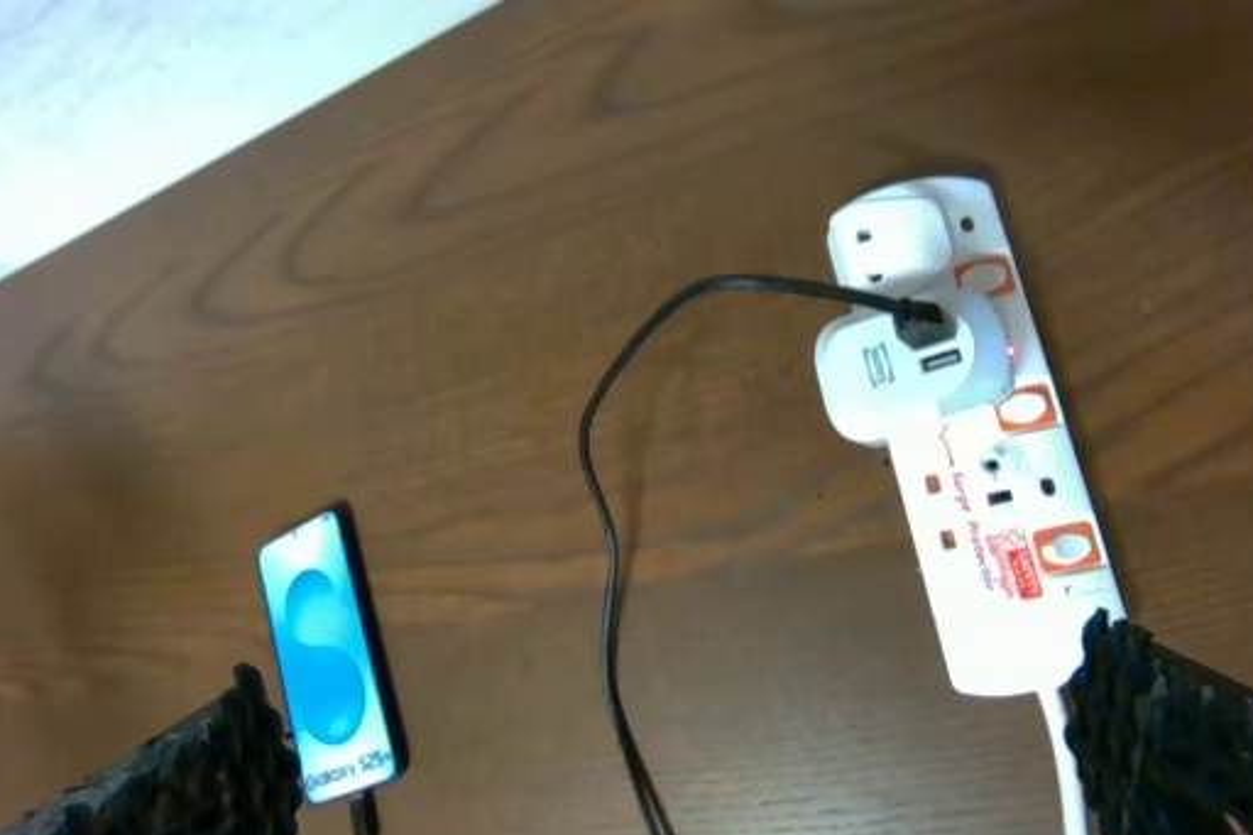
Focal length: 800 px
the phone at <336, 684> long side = 6.2 inches.
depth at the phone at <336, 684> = 17.8 inches.
